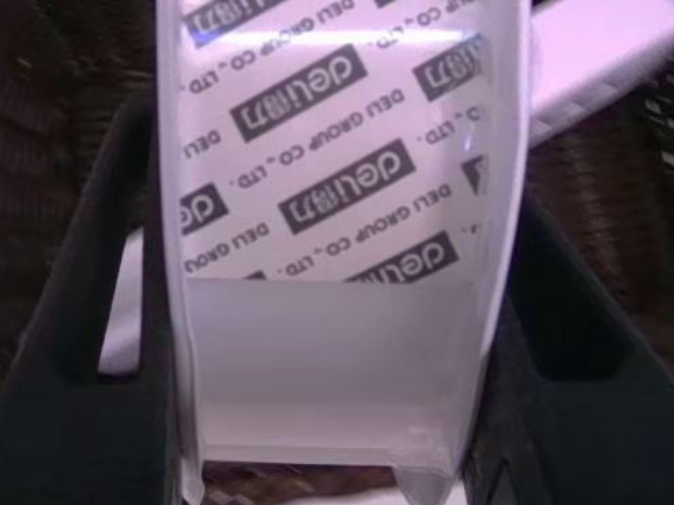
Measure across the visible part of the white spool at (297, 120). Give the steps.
True size ≈ 3.4 cm
Edge pixels: (161, 121), (527, 119)
Size in the image = √((527 − 161)² + (121 − 119)²) = 366 px
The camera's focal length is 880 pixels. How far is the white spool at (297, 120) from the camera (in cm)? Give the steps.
Distance = focal length × true size / size in the image = 880 × 3.4 / 366 = 8.2 cm
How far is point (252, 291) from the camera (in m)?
0.09
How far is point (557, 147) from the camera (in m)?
0.34
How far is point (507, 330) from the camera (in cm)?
8.4
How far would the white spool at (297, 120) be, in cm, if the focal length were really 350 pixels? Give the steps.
Distance = focal length × true size / size in the image = 350 × 3.4 / 366 = 3.3 cm
